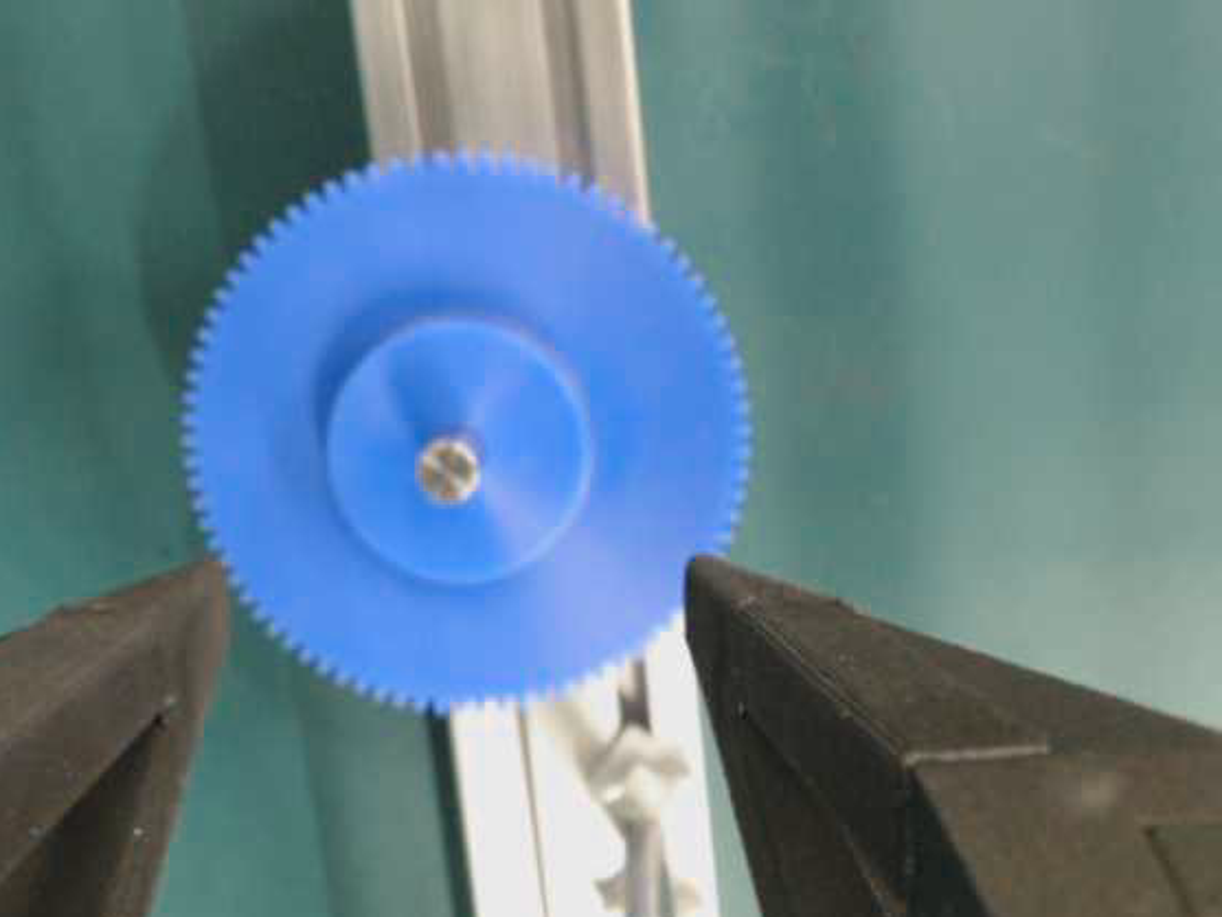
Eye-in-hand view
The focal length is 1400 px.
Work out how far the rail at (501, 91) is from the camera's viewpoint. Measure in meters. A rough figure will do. 0.32 meters.
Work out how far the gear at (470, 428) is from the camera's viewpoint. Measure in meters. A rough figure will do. 0.30 meters.
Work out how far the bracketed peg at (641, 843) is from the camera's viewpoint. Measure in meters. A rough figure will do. 0.35 meters.
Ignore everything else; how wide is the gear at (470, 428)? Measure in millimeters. 128 millimeters.
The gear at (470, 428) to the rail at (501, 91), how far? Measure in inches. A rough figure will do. 3 inches.
